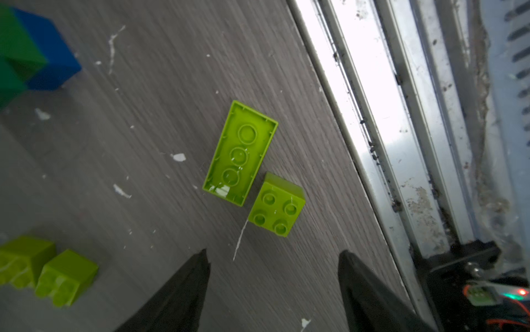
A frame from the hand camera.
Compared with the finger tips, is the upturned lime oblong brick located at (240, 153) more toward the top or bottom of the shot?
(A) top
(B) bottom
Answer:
A
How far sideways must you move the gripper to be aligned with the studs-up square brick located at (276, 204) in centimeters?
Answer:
0.5 centimetres right
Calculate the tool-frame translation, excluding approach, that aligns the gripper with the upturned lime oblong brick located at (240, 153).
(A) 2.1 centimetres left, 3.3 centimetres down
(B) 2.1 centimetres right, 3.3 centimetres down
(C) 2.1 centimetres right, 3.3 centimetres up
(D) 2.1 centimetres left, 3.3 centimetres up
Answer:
D
